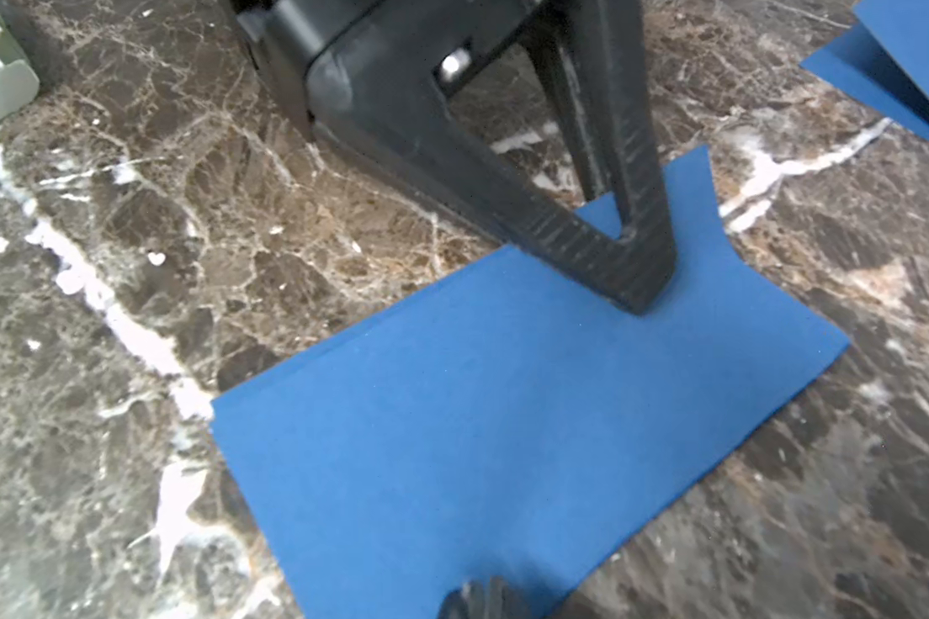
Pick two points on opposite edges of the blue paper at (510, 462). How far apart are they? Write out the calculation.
True span ≈ 12.4 cm
Edges: (287, 580), (806, 307)
Apparent span = √((806 - 287)² + (580 - 307)²) = 586 px
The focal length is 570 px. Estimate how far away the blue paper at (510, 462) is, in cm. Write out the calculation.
Depth = focal length × true span / apparent span = 570 × 12.4 / 586 = 12.1 cm
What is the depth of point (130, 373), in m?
0.130
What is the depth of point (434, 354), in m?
0.117
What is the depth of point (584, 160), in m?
0.123
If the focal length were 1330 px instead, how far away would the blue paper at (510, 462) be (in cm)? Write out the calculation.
Depth = focal length × true span / apparent span = 1330 × 12.4 / 586 = 28.1 cm
